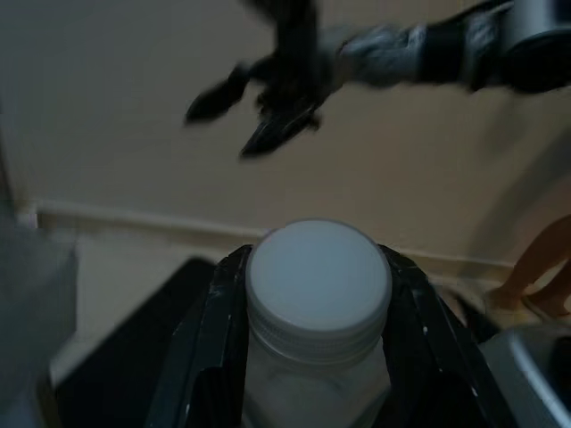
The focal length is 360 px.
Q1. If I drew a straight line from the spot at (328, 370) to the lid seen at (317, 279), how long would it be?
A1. 2.1 cm

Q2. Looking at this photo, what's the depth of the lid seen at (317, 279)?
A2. 8.2 cm

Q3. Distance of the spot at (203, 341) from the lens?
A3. 6.8 cm

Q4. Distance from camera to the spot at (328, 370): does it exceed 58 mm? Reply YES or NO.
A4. YES

